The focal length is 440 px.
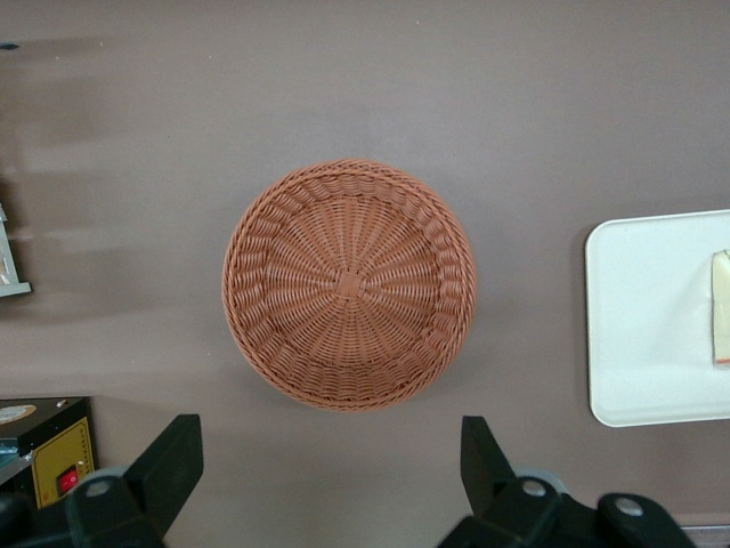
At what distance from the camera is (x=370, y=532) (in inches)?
23.81

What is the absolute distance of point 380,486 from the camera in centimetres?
59.6

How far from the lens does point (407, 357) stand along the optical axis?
21.54 inches

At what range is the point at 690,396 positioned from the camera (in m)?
0.564

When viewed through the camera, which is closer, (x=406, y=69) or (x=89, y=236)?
(x=406, y=69)

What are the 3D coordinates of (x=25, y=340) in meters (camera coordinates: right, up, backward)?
(-0.458, -0.081, -0.588)

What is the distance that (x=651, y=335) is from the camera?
21.90 inches

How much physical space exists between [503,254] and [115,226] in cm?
49.5

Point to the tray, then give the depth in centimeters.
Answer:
(639, 331), 55.6 centimeters

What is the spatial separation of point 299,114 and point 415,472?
48.5 centimetres

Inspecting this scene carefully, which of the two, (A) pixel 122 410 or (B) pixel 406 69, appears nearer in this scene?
(B) pixel 406 69

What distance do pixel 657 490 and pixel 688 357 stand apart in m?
0.183

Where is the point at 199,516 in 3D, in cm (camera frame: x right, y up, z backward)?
(-23.5, -32.9, -61.1)

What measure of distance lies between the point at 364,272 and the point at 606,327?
31.3cm

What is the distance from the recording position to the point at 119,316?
0.580 meters

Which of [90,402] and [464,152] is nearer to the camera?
[464,152]

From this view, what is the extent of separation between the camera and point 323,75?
533mm

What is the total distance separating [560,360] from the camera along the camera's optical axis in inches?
22.31
